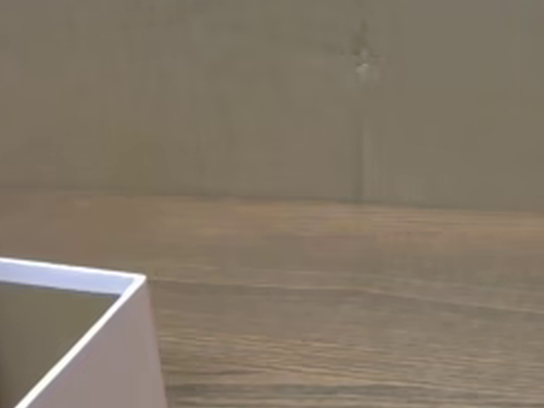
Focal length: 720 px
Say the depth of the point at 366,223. Approx. 60.5cm
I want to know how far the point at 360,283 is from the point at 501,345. Approx. 11.8cm
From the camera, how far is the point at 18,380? Approx. 37.7cm
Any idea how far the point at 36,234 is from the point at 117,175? Approx. 10.8cm
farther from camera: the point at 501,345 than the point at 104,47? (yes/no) No
